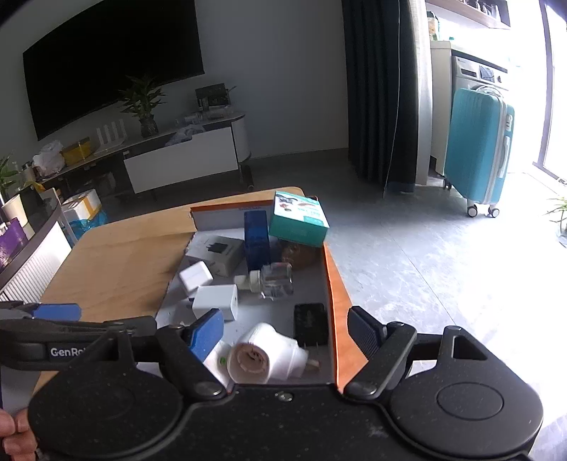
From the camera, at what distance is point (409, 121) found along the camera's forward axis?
3.486 ft

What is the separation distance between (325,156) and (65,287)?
66.03 inches

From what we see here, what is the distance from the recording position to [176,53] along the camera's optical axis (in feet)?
3.710

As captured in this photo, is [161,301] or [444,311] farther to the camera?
[444,311]

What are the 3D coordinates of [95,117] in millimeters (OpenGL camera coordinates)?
(-1247, 870, -1235)

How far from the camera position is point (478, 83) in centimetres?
107.6

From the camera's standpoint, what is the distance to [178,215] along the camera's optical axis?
1.757 feet

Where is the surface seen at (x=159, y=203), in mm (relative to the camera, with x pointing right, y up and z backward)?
(-785, 294, -1493)

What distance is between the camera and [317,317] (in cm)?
27.3

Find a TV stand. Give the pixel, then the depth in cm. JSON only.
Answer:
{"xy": [177, 160], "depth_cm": 119.0}

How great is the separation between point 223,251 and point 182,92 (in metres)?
1.469

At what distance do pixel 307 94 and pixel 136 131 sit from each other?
111.2 centimetres

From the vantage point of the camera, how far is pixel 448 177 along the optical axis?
1.238 metres

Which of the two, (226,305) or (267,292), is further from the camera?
(267,292)

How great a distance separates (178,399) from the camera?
5.1 cm

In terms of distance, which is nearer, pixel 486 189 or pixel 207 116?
pixel 486 189

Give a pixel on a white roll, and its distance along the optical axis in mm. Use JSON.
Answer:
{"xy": [266, 351], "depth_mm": 208}

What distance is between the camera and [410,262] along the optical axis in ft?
2.906

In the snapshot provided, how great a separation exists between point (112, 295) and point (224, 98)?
140.9cm
